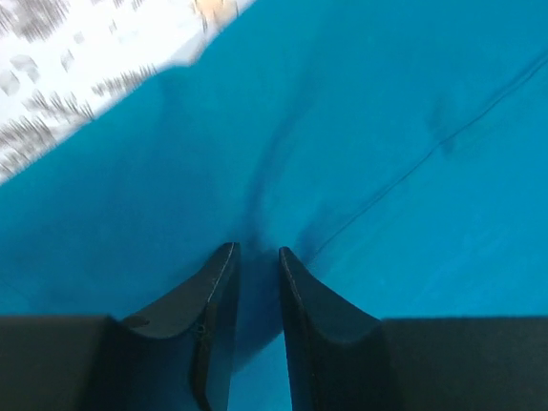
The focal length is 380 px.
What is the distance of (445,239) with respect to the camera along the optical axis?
0.606 feet

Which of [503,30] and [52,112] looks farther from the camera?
[503,30]

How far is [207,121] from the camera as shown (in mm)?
140

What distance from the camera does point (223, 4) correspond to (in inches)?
5.63

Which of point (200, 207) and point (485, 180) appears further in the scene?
point (485, 180)

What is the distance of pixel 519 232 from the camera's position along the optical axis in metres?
0.195

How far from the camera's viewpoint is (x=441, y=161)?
0.176m

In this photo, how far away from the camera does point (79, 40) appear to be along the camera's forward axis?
13.2 cm

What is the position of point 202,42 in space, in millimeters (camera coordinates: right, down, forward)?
(-28, -63, 143)

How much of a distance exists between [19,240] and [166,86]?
0.251ft

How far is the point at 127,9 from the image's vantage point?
0.442 feet

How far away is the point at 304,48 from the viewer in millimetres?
147

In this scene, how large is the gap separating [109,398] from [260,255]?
13.0 cm

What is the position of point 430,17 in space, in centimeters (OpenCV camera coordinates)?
(6.7, -8.1, 16.2)

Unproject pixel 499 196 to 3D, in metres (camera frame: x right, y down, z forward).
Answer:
(0.112, -0.004, 0.188)

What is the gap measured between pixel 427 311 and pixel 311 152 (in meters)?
0.102

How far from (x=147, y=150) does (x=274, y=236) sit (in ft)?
0.205

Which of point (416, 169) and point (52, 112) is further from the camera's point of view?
point (416, 169)

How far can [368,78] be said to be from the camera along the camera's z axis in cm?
15.8

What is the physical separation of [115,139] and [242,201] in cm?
5.4

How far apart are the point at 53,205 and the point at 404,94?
148 millimetres
